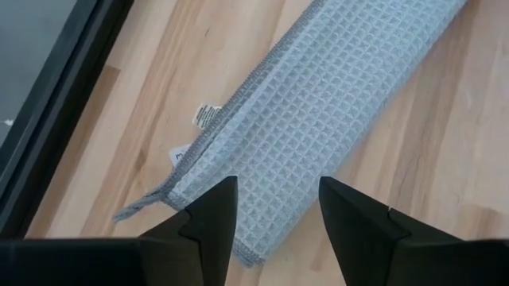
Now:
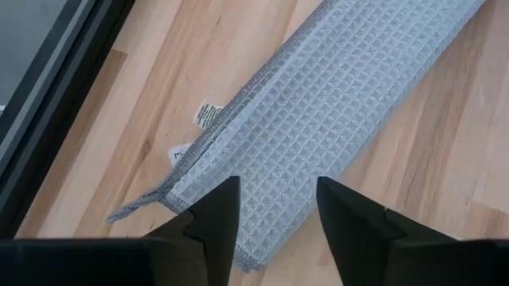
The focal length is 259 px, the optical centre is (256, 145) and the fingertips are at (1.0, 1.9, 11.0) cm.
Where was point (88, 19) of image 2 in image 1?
[83, 34]
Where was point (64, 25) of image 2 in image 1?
[67, 39]
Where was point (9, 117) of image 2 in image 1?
[17, 131]
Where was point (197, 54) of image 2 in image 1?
[188, 65]
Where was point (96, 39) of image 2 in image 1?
[90, 57]
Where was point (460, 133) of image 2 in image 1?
[449, 133]
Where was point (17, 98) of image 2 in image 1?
[23, 113]
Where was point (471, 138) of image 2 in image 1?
[459, 137]
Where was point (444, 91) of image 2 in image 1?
[432, 89]
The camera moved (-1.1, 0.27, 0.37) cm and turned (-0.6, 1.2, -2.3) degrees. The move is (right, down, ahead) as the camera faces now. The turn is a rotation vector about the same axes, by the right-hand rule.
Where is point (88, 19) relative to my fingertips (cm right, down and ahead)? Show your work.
In image 1: (83, 34)
Lens distortion: small, but there's too little parallax to triangulate reliably
Depth by eye ≈ 19.9 cm
Right of the camera ≈ -13.1 cm
Down from the camera ≈ -9.9 cm
Offset = (right, down, depth) - fingertips = (-13.1, -9.9, 19.9) - (1.0, 1.9, 11.0) = (-14.1, -11.8, 8.9) cm
Between the fingers? no
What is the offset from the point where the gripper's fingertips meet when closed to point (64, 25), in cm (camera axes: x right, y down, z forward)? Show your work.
In image 1: (67, 39)
Lens distortion: small
Without the rotation = (67, 39) rotated by (0.6, -1.2, 2.3) degrees = (62, 26)
Disparity in x = 62 - 64 = -2 px, too small to triangulate
Depth by eye ≈ 19.5 cm
Right of the camera ≈ -14.7 cm
Down from the camera ≈ -9.2 cm
Offset = (right, down, depth) - fingertips = (-14.7, -9.2, 19.5) - (1.0, 1.9, 11.0) = (-15.7, -11.1, 8.5) cm
Between the fingers? no
